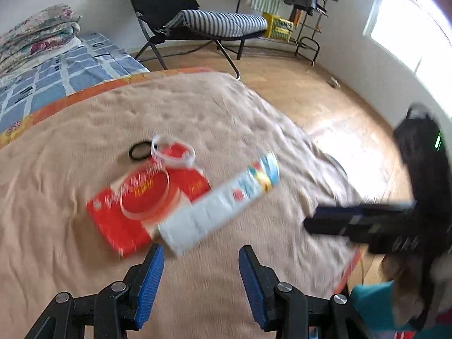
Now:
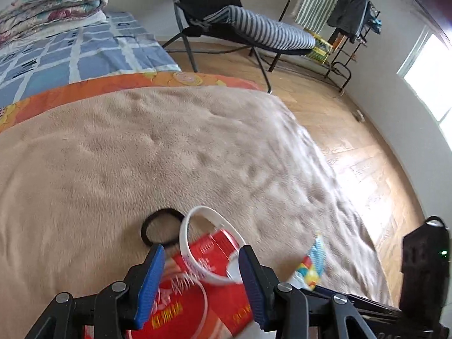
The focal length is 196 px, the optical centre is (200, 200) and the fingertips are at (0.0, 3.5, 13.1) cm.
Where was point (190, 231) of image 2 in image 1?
[156, 145]
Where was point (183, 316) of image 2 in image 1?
[154, 188]
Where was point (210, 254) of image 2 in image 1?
[169, 153]
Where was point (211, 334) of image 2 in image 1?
[174, 198]
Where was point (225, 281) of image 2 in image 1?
[180, 163]
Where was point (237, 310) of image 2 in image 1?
[191, 183]
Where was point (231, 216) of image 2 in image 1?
[186, 141]
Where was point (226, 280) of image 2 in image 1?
[181, 161]
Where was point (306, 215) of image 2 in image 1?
[249, 138]
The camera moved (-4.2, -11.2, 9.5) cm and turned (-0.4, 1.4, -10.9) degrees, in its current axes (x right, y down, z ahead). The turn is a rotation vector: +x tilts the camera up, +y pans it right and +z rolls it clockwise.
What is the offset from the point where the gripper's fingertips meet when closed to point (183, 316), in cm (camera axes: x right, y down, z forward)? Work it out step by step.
Same point in image 1: (154, 188)
Lens distortion: too large to triangulate
Estimated depth ≈ 12.5 cm
Right of the camera ≈ -1.2 cm
Down from the camera ≈ 8.5 cm
From the fingertips = (right, down, depth) − fingertips = (-1.2, 8.5, 12.5) − (0.0, 3.5, 13.1) = (-1.2, 5.0, -0.6) cm
Would the fingertips close on that exact spot? no
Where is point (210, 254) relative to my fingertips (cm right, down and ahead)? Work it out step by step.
Same point in image 1: (169, 153)
Lens distortion: small
Without the rotation = (169, 153) rotated by (0.4, -1.4, 10.9) degrees = (174, 146)
Parallax in y = 146 − 254 = -108 px
Pixels from centre = 146 − 200 = -54 px
Depth = (focal length × move down − pixels from centre × move ahead) ÷ parallax = (196 × (-11.2) − (-54) × 9.5) ÷ (-108) = (-2195.2 − (-513)) ÷ (-108) = -1682.2 ÷ (-108) = 15.6 cm
Right of the camera = (x − centre x) × depth ÷ focal length = (210 − 200) × 15.6 ÷ 196 = 0.8 cm
Down from the camera = (y − centre y) × depth ÷ focal length = (254 − 200) × 15.6 ÷ 196 = 4.3 cm
From the fingertips = (right, down, depth) − fingertips = (0.8, 4.3, 15.6) − (0.0, 3.5, 13.1) = (0.8, 0.8, 2.5) cm
Would the fingertips close on that exact spot? no
